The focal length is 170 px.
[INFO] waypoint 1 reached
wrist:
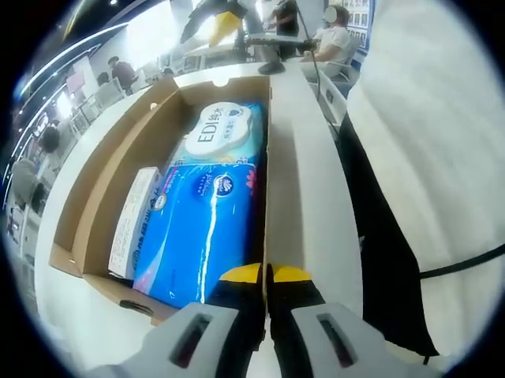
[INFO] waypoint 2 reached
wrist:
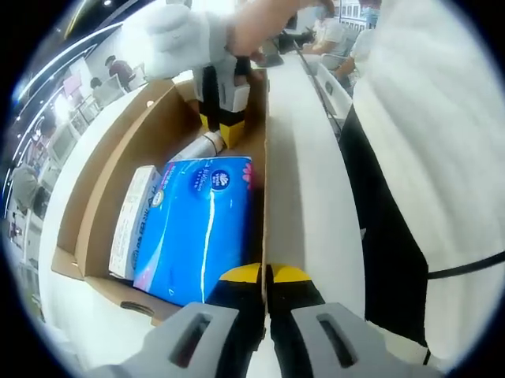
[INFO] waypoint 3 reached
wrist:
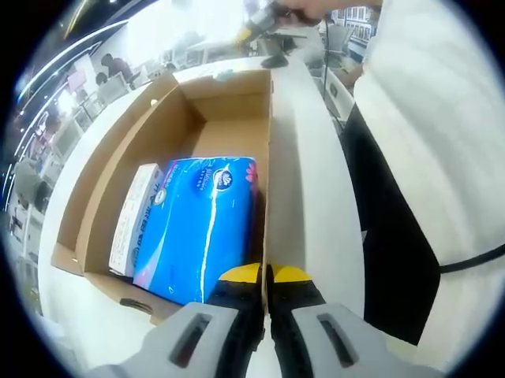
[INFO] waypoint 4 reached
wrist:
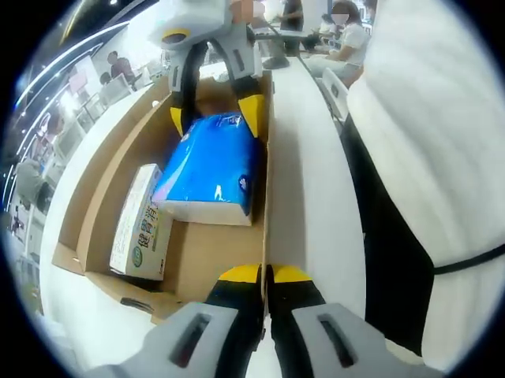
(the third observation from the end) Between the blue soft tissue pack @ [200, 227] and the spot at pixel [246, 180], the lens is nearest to the blue soft tissue pack @ [200, 227].
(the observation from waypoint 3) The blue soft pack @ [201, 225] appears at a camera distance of 11.5 centimetres.
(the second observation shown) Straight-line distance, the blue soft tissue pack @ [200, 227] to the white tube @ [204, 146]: 12.2 centimetres.
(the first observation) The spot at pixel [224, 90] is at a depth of 21.4 centimetres.
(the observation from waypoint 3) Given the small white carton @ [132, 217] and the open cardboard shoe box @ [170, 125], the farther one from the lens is the open cardboard shoe box.
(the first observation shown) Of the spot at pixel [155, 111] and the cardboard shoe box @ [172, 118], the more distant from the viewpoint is the cardboard shoe box @ [172, 118].
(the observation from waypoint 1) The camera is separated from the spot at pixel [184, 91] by 21.2 centimetres.
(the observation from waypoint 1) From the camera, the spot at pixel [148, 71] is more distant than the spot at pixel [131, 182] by 221.0 centimetres.
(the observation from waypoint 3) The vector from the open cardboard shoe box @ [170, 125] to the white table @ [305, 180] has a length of 20.3 centimetres.
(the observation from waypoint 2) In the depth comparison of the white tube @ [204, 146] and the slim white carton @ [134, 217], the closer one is the slim white carton.
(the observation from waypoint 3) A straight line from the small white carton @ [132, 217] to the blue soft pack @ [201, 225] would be 7.2 centimetres long.
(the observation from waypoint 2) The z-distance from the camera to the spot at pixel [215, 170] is 13.7 centimetres.
